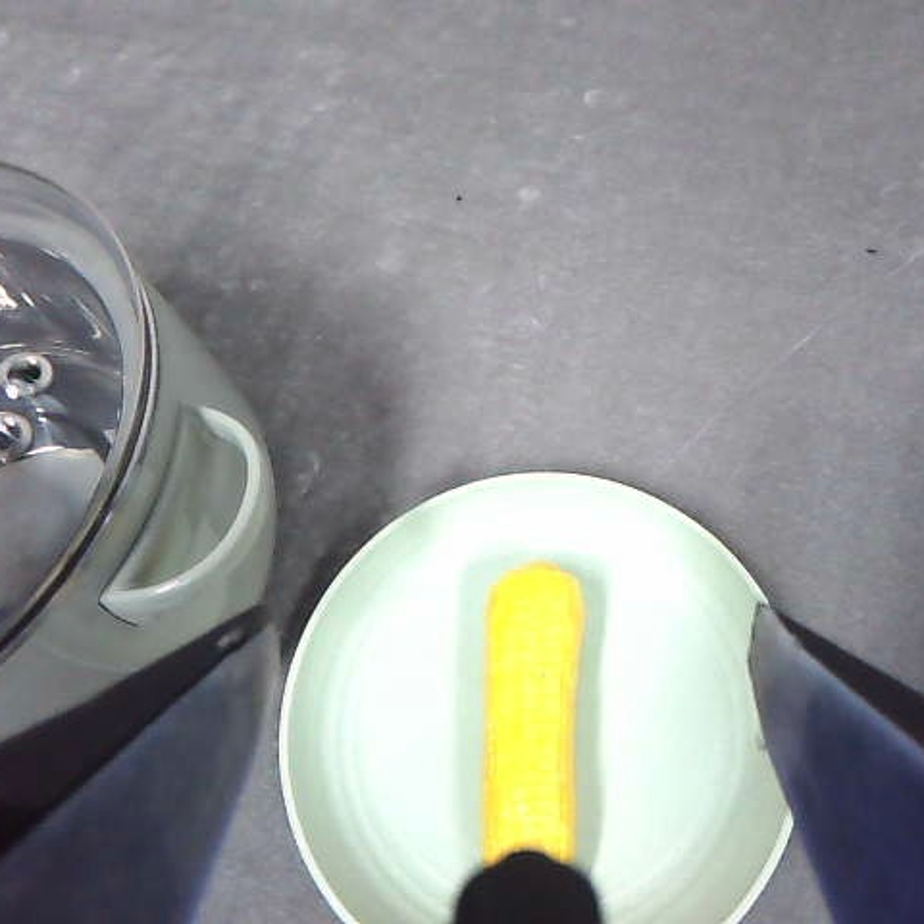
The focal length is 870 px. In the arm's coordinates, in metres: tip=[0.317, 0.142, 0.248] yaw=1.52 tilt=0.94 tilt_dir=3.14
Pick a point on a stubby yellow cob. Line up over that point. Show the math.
Stubby yellow cob: at (534, 620)
Going straight down, the gripper lands at: (544, 843)
Gap right in the image: about -0.002 m
Gap up in the image: about 0.078 m
Image right, in the arm's axes = (cos(yaw), sin(yaw)) = (cos(1.52), sin(1.52)) = (0.051, 0.999)
Image up, in the arm's axes = (-sin(yaw), cos(yaw)) = (-0.999, 0.051)
Move = gap right * image right + gap up * image up = -0.002 * (0.051, 0.999) + 0.078 * (-0.999, 0.051) = (-0.078, 0.002) m
New position = tip + move = (0.317, 0.142) + (-0.078, 0.002) = (0.239, 0.144) m
Length of the move = sqrt((-0.078)^2 + 0.002^2) = 0.078 m
Already lined up (within 0.02 m)? 0.078 >= 0.02, so no
